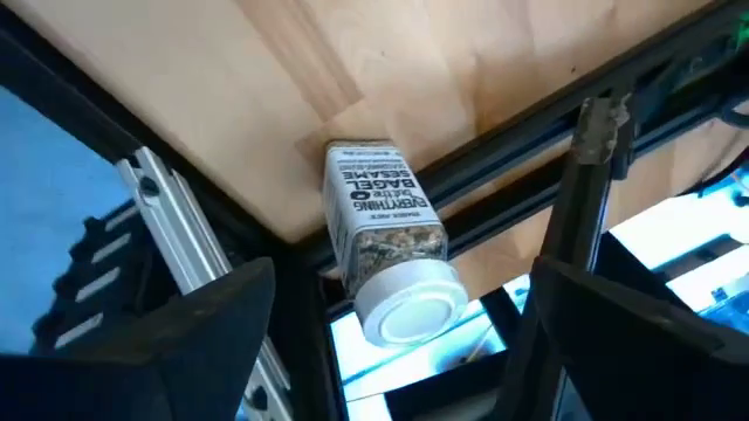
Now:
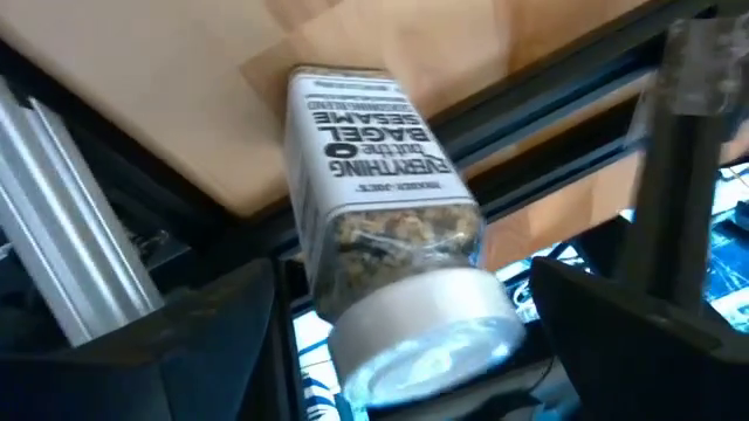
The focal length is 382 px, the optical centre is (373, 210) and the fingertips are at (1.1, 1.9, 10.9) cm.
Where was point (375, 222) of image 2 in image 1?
[380, 235]
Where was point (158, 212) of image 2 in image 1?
[236, 239]
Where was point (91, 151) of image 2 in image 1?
[200, 200]
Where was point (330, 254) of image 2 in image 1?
[354, 255]
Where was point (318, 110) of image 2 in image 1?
[346, 170]
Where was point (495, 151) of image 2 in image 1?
[475, 188]
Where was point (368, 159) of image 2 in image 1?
[376, 200]
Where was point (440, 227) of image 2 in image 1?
[419, 238]
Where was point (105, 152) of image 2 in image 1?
[205, 199]
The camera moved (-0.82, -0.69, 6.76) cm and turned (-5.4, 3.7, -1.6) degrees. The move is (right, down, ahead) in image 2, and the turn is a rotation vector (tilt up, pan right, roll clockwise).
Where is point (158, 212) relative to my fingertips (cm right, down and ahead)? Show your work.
In image 1: (236, 239)
Lens distortion: small
With the camera's turn undone = (236, 239) rotated by (5.4, -3.7, 1.6) degrees = (208, 199)
Disparity in x = 208 - 158 = 50 px
Pixels from centre = 208 - 373 = -165 px
Depth = (focal length * move right - pixels from centre * move ahead) / disparity = (382 * (-0.82) - (-165) * 6.76) / 50 = (-313.24 - (-1115.4)) / 50 = 802.16 / 50 = 16.0 cm
Right of the camera = (x - centre x) * depth / focal length = (158 - 373) * 16.0 / 382 = -9.0 cm
Down from the camera = (y - centre y) * depth / focal length = (212 - 210) * 16.0 / 382 = 0.1 cm
Offset = (right, down, depth) - fingertips = (-9.0, 0.1, 16.0) - (1.1, 1.9, 10.9) = (-10.1, -1.8, 5.1) cm
Between the fingers? no
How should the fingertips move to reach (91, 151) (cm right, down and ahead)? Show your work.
In image 1: (200, 200)
Lens distortion: small
With the camera's turn undone = (200, 200) rotated by (5.4, -3.7, 1.6) degrees = (169, 157)
Disparity in x = 169 - 91 = 78 px
Pixels from centre = 169 - 373 = -204 px
Depth = (focal length * move right - pixels from centre * move ahead) / disparity = (382 * (-0.82) - (-204) * 6.76) / 78 = (-313.24 - (-1379.04)) / 78 = 1065.8 / 78 = 13.7 cm
Right of the camera ≈ -10.3 cm
Down from the camera ≈ -2.2 cm
Offset = (right, down, depth) - fingertips = (-10.3, -2.2, 13.7) - (1.1, 1.9, 10.9) = (-11.4, -4.1, 2.8) cm
Between the fingers? no
